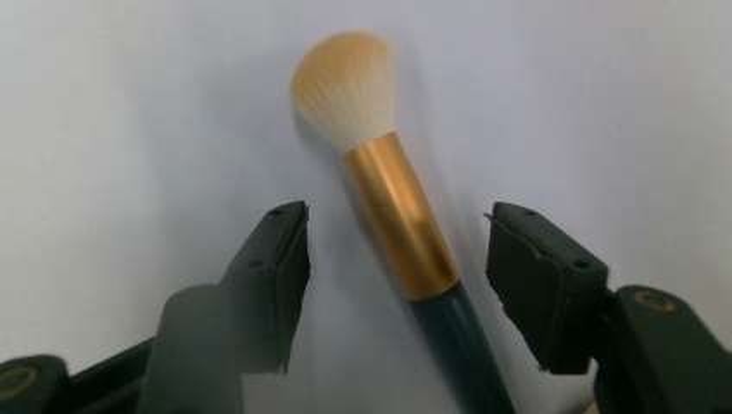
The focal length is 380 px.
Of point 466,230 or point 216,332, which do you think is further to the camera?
point 466,230

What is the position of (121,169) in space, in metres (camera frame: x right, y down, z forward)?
(-0.076, -0.011, 0.116)

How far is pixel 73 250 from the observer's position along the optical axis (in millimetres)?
117

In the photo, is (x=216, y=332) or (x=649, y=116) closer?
(x=216, y=332)

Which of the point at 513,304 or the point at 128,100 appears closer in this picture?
the point at 513,304

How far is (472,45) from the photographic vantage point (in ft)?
0.388

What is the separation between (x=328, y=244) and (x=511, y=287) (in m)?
0.057

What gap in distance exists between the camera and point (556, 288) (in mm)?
68

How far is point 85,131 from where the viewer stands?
116 mm

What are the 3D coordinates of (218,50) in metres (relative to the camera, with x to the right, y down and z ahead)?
(-0.046, -0.048, 0.116)

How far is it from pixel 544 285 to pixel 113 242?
0.403 ft

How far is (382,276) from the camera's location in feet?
0.395

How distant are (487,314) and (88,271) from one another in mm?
128

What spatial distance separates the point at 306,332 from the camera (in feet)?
0.395

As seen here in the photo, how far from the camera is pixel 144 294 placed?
0.388ft

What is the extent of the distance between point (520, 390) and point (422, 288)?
55 mm

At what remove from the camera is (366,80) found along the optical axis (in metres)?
0.093

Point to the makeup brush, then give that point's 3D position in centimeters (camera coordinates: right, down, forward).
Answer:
[392, 206], at (0.7, 0.0, 10.2)
